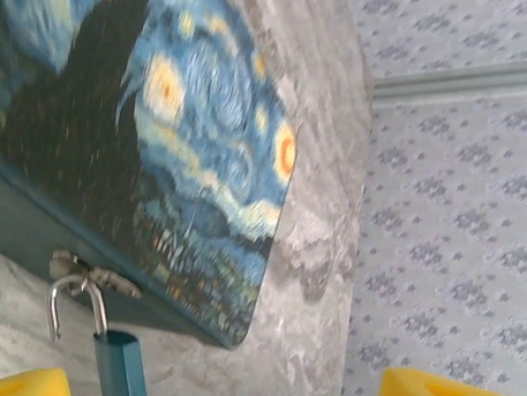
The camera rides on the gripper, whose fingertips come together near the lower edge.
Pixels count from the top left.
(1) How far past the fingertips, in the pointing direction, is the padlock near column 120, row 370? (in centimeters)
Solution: 4 cm.
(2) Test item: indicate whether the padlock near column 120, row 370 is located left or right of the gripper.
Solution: Left.
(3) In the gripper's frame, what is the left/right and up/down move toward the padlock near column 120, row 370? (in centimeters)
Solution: 3 cm to the left and 4 cm down.
